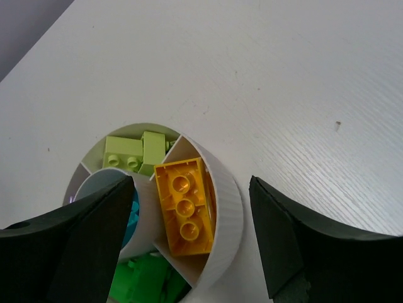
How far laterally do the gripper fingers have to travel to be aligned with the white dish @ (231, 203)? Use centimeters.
2.8 cm to the right, more or less.
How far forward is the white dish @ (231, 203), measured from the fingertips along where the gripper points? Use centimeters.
Estimated 0.8 cm.
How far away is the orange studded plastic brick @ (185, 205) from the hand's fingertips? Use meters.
The fingertips are 0.027 m from the orange studded plastic brick @ (185, 205).
